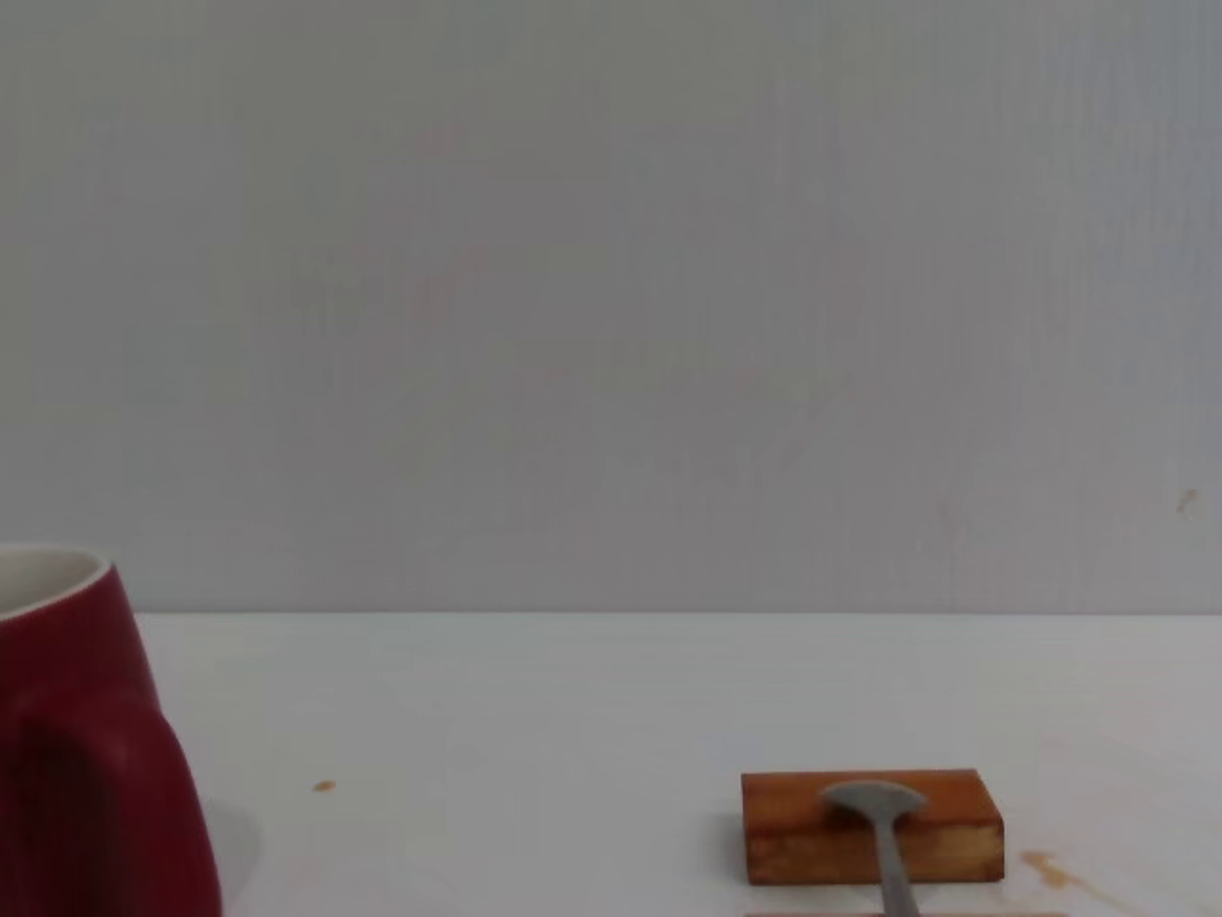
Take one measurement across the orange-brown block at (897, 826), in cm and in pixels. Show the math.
Actual size: about 6.1 cm
Opposite edges: (745, 829), (1003, 825)
Size in the image = sqrt((1003 - 745)^2 + (829 - 825)^2) = 258 px
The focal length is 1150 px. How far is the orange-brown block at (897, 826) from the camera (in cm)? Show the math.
Depth = focal length * actual size / size in the image = 1150 * 6.1 / 258 = 27.2 cm
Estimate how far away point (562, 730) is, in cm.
37.6
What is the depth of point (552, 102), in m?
0.432
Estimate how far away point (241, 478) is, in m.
0.494
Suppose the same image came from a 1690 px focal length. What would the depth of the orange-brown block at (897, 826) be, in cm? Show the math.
Depth = focal length * actual size / size in the image = 1690 * 6.1 / 258 = 40.0 cm
